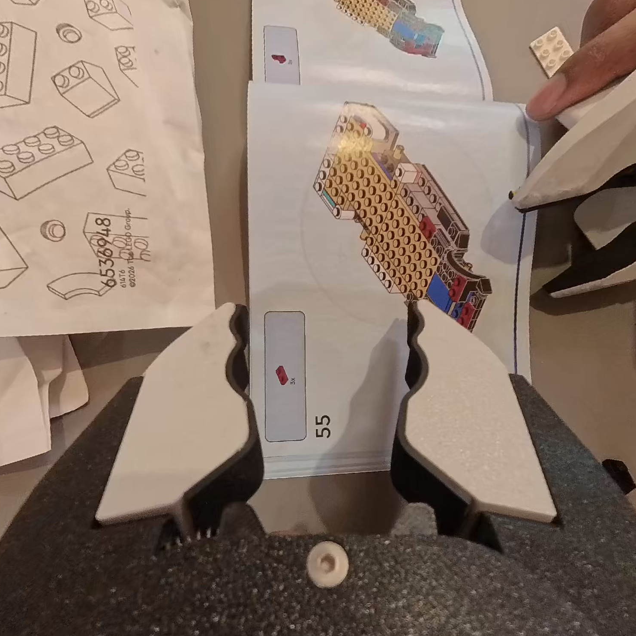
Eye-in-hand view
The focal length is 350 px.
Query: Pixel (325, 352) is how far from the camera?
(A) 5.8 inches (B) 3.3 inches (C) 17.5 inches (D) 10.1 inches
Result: A
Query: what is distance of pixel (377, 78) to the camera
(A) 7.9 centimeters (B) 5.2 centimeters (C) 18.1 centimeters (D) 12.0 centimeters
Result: C
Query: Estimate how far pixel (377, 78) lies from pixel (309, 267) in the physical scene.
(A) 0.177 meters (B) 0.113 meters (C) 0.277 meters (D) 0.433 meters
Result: B
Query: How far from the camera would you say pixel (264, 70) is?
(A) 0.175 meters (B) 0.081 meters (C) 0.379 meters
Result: A
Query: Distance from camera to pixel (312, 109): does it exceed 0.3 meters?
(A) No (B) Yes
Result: A
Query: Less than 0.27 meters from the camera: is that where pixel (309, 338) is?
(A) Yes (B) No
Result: A
